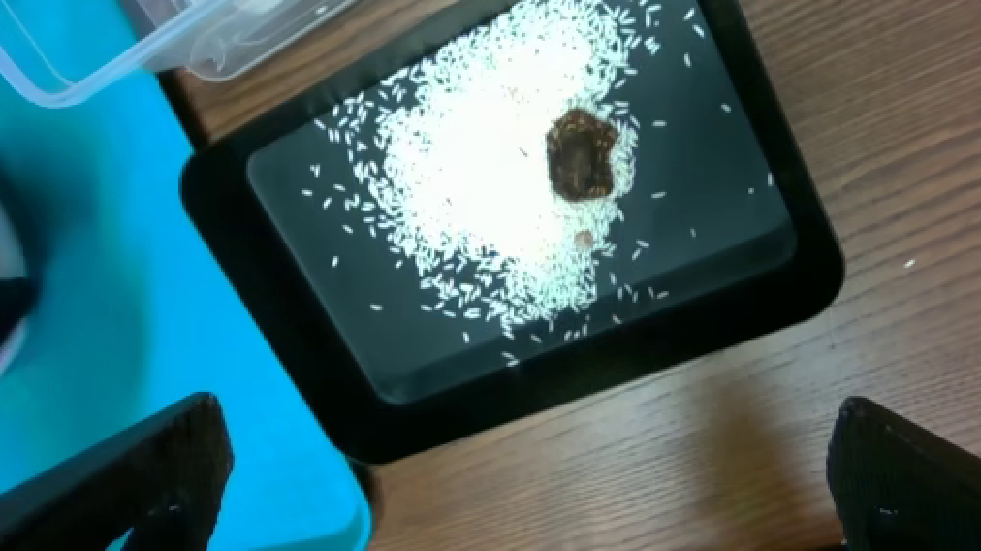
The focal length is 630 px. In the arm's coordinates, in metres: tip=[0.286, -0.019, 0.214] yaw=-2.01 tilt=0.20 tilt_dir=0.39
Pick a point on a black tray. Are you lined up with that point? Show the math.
Black tray: pixel (404, 388)
Going straight down, the gripper lands at: (596, 138)
Gap right in the picture: about -0.108 m
Gap up in the picture: about -0.153 m
Picture right, in the arm's axes = (cos(yaw), sin(yaw)) = (cos(-2.01), sin(-2.01)) = (-0.425, -0.905)
Picture up, in the arm's axes = (-sin(yaw), cos(yaw)) = (0.905, -0.425)
Move = gap right * picture right + gap up * picture up = -0.108 * (-0.425, -0.905) + (-0.153) * (0.905, -0.425) = (-0.093, 0.163) m
Target = tip + move = (0.286, -0.019) + (-0.093, 0.163) = (0.193, 0.144) m
Length of the move = sqrt((-0.093)^2 + 0.163^2) = 0.188 m
Lined up (within 0.02 m)? 0.188 >= 0.02, so no
